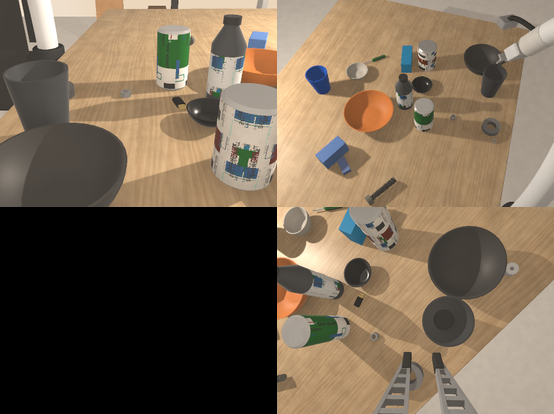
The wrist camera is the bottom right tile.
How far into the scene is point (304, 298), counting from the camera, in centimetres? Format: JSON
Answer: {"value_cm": 34.4}
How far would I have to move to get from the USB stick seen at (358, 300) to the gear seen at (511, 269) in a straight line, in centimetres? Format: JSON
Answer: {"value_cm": 39.1}
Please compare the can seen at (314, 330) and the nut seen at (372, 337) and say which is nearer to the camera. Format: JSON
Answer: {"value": "can"}
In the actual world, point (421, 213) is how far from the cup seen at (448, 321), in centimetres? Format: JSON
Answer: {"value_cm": 30.0}
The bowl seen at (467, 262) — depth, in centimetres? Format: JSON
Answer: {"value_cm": 30.9}
